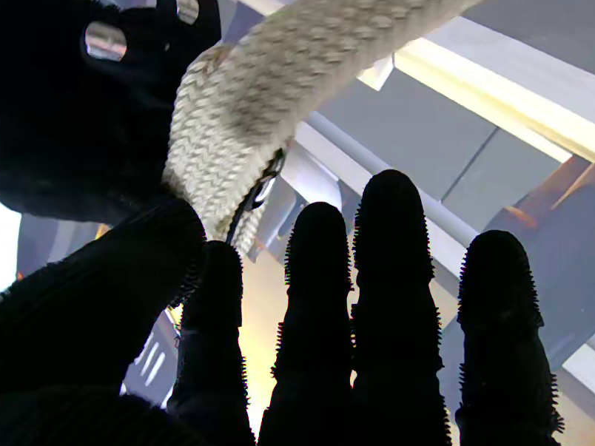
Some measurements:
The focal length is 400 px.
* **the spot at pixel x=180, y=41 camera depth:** 6.5in.
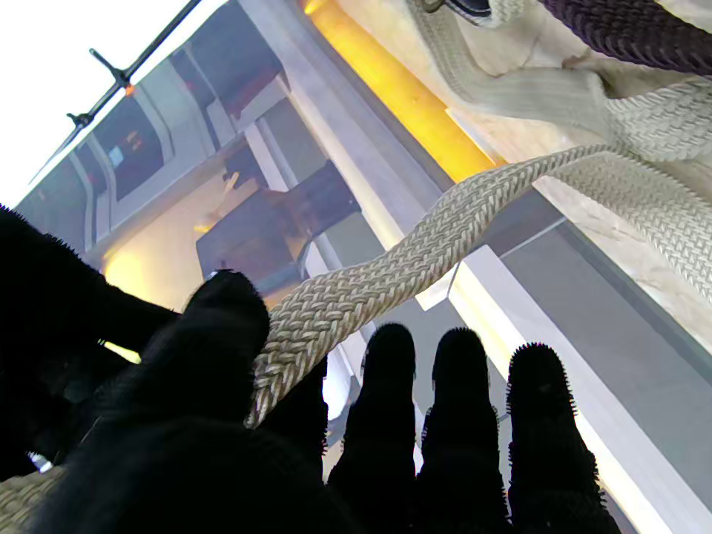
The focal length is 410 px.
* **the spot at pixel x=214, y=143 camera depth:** 29.6in.
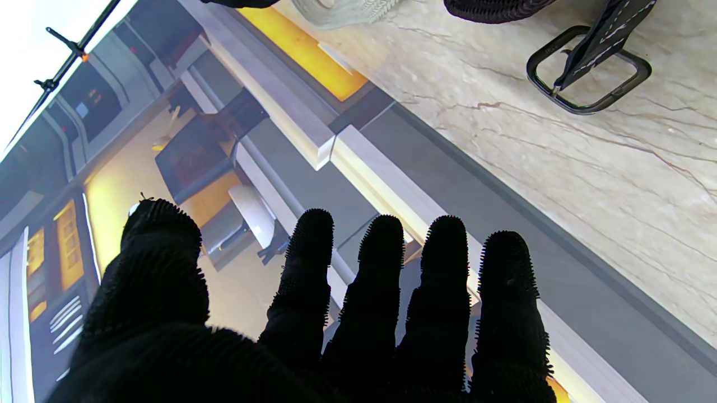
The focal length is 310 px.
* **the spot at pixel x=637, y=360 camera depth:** 12.6in.
